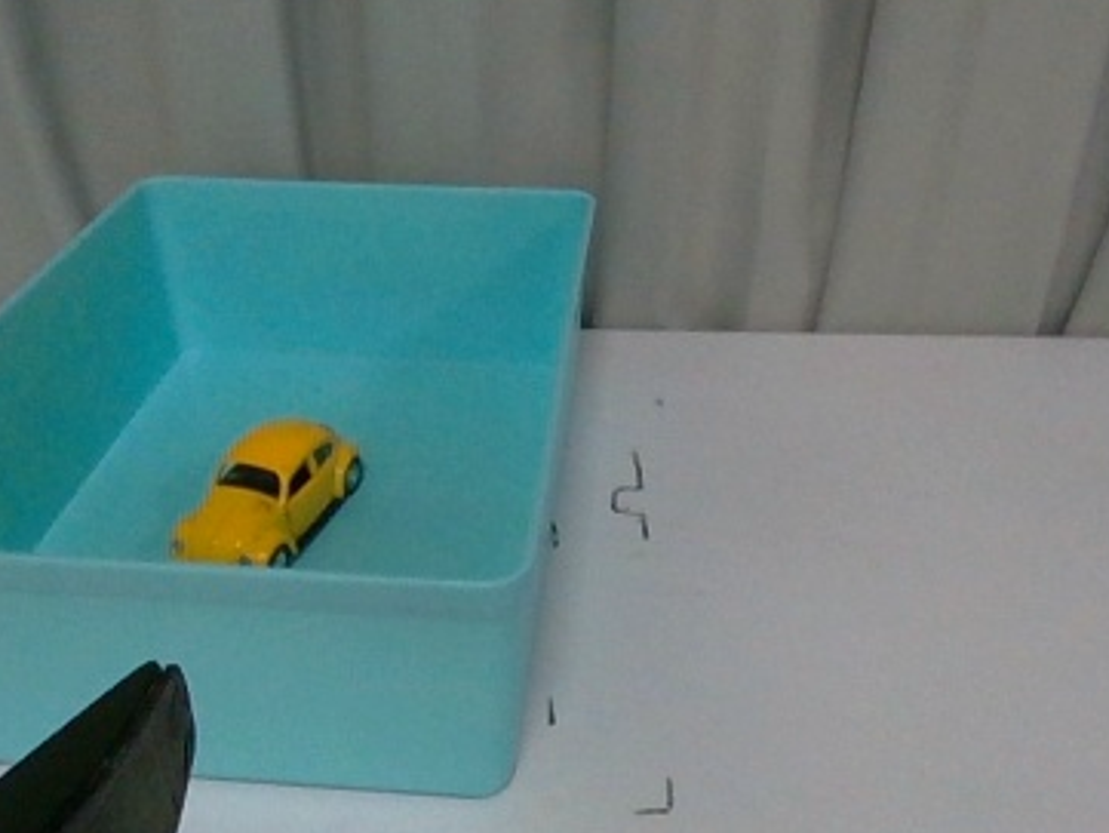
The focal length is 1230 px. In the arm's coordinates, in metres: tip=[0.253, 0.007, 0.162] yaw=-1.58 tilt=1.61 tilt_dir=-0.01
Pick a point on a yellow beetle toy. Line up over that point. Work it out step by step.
Yellow beetle toy: pixel (274, 493)
Where the gripper would land: below the image
Gap right in the image ≈ -0.116 m
Gap up in the image ≈ 0.342 m
Image right, in the arm's axes = (cos(yaw), sin(yaw)) = (cos(-1.58), sin(-1.58)) = (-0.009, -1.000)
Image up, in the arm's axes = (-sin(yaw), cos(yaw)) = (1.000, -0.009)
Move = gap right × image right + gap up × image up = -0.116 × (-0.009, -1.000) + 0.342 × (1.000, -0.009) = (0.343, 0.113) m
Goal = tip + move = (0.253, 0.007) + (0.343, 0.113) = (0.596, 0.120) m
Distance to move = √(0.343² + 0.113²) = 0.361 m
Lined up before moving (within 0.02 m)? 0.361 ≥ 0.02, so no
